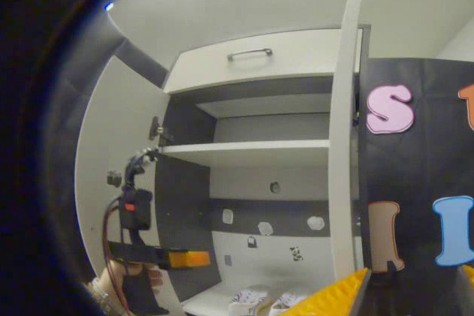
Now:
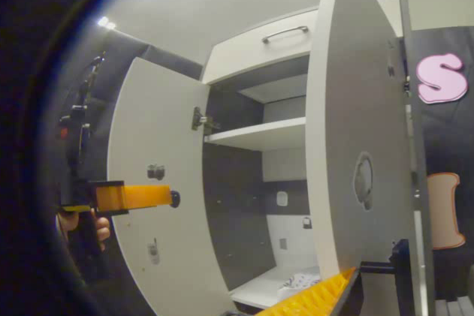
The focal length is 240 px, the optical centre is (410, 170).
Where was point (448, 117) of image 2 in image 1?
[392, 148]
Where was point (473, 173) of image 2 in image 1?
[413, 202]
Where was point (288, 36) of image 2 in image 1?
[253, 57]
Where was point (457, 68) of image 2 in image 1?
[406, 100]
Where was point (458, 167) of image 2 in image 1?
[399, 196]
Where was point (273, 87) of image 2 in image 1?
[230, 105]
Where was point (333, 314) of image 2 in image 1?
on the gripper
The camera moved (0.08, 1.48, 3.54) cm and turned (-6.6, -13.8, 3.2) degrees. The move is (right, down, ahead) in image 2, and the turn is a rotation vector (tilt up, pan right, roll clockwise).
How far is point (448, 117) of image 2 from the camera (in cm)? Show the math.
In image 1: (392, 148)
Lens distortion: too large to triangulate
Depth by eye ≈ 84.1 cm
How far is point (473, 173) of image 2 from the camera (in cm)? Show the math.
In image 1: (413, 202)
Lens distortion: small
Corrected for the turn = (413, 202) rotated by (6.6, 13.8, -3.2) degrees = (473, 173)
Disparity in x = 473 - 473 = 0 px, too small to triangulate
Depth by eye ≈ 81.3 cm
